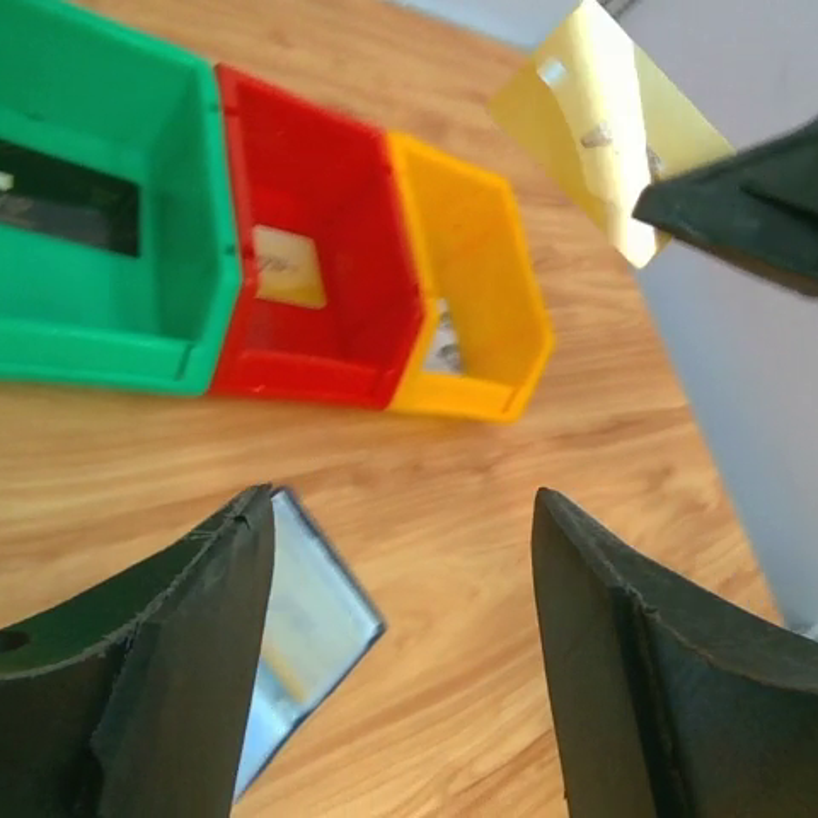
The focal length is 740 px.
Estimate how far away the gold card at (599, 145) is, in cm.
25.2
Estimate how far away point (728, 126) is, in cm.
77.3
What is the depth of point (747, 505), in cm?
80.6
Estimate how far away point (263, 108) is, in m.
0.429
